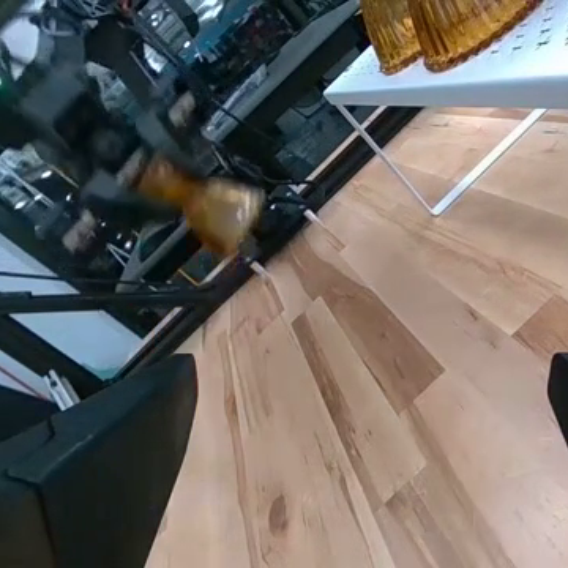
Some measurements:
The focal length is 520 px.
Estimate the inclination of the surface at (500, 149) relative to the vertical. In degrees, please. 90°.
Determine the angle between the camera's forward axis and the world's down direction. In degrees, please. 70°.
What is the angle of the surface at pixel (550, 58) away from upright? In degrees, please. 89°.
